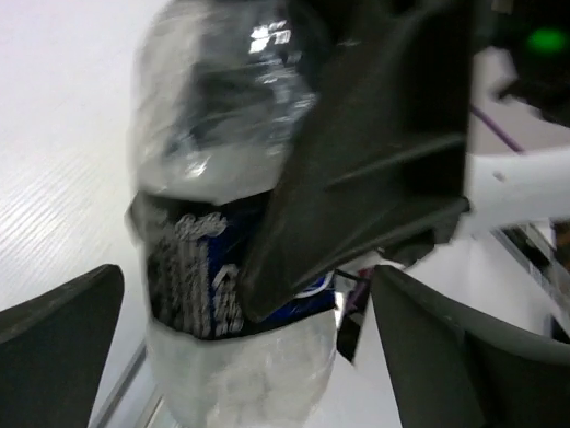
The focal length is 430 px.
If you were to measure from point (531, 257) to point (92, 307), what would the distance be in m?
0.947

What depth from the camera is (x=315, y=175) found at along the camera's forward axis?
105mm

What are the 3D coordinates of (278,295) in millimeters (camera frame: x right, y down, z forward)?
(-2, 21, 109)

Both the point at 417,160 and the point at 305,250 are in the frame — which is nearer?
the point at 305,250

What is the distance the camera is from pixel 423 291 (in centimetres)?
11.5

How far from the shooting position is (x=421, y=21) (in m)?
0.112

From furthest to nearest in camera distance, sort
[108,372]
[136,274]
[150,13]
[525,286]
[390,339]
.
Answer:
[525,286]
[150,13]
[136,274]
[108,372]
[390,339]

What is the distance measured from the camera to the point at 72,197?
1.074 ft

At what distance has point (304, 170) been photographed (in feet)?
0.344

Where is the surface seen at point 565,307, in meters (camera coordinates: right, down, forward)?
(0.581, 0.194, 0.905)

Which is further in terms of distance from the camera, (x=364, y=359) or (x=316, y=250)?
(x=364, y=359)

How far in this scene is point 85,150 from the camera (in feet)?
1.149

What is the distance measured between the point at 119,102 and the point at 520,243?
0.807 meters

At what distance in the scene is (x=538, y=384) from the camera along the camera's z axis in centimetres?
6.2

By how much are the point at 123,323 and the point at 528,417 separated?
303 millimetres

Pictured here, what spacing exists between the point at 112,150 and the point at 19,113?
2.97 inches

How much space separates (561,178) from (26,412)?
15.50 inches

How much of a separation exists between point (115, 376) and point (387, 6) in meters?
0.294

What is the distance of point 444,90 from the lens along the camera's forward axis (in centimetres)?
12.3

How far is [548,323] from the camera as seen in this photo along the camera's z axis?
0.820 m

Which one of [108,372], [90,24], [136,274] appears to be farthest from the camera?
[90,24]

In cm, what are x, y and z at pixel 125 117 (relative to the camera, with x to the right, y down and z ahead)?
(-14.7, -8.8, 38.8)

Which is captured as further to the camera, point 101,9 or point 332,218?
point 101,9
